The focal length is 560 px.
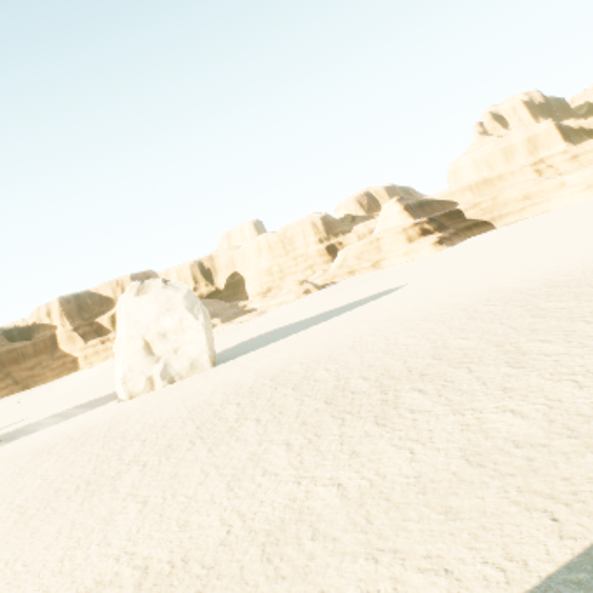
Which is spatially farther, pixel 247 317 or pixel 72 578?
pixel 247 317

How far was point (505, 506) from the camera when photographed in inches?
327

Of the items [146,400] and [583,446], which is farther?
[146,400]

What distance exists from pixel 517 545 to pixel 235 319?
6711 centimetres

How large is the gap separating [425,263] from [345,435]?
181 feet

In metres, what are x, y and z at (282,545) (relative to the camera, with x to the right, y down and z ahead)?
(-0.31, 3.83, 9.12)

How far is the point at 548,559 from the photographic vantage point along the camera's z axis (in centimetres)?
695

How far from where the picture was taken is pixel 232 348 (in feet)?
146

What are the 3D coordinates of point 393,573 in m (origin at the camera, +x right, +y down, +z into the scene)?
(1.11, 3.39, 7.53)

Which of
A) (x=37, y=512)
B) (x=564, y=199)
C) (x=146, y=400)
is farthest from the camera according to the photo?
(x=564, y=199)

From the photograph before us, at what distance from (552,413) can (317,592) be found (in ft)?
18.8

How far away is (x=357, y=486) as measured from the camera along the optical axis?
10.5 metres

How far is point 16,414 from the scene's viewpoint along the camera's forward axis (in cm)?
5391

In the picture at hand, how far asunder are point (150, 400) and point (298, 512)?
72.3 feet

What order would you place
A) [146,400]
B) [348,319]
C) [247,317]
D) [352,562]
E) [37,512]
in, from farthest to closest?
[247,317] → [348,319] → [146,400] → [37,512] → [352,562]

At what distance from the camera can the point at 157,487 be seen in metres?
14.2

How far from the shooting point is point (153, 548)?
1049cm

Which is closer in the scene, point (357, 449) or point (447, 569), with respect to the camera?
point (447, 569)

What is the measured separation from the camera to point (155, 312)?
120 feet

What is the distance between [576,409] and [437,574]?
16.5ft

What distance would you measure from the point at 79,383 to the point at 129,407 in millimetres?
38065

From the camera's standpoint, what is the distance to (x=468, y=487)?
9.17 m

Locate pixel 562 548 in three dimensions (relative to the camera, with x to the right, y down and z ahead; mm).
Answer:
(2869, 2772, 7063)
